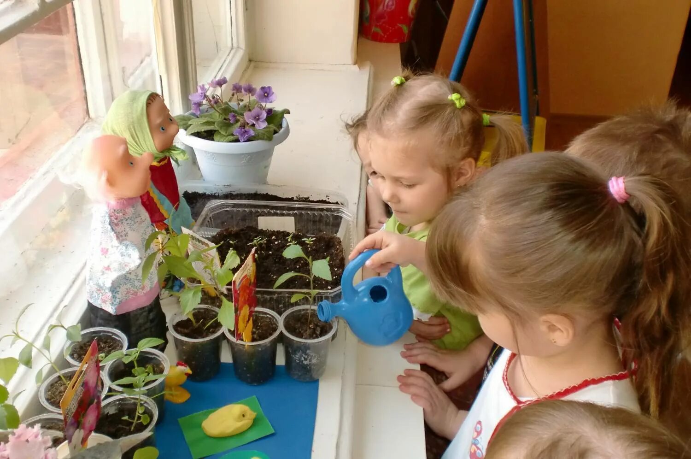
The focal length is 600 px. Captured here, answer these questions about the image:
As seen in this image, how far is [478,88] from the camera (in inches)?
93.0

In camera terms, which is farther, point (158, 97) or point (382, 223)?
point (382, 223)

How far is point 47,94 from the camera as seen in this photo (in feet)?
3.63

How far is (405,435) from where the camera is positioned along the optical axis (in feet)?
3.08

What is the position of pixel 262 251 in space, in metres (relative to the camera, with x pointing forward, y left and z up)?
(1.16, 0.16, -0.04)

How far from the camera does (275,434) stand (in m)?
0.89

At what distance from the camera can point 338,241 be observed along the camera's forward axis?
120 cm

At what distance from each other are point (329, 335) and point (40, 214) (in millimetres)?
536

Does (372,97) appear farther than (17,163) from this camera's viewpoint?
Yes

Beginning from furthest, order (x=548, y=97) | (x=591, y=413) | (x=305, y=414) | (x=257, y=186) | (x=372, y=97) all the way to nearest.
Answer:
(x=548, y=97)
(x=372, y=97)
(x=257, y=186)
(x=305, y=414)
(x=591, y=413)

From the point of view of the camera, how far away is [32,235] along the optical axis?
102 centimetres

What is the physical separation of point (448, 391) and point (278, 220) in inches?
19.2

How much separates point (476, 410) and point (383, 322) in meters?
0.21

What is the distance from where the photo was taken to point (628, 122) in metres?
1.11

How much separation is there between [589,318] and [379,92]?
1.45m

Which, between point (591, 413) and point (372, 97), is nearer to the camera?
point (591, 413)

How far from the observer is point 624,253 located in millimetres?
705

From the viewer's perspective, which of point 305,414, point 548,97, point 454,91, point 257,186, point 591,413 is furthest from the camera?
point 548,97

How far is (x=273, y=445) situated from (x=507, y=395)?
354 millimetres

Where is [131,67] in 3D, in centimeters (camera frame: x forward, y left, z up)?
(134, 47, 36)

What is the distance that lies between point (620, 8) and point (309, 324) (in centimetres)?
303

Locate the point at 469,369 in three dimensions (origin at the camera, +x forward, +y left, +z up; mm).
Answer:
(1152, -236, -268)

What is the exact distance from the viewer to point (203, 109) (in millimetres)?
1356
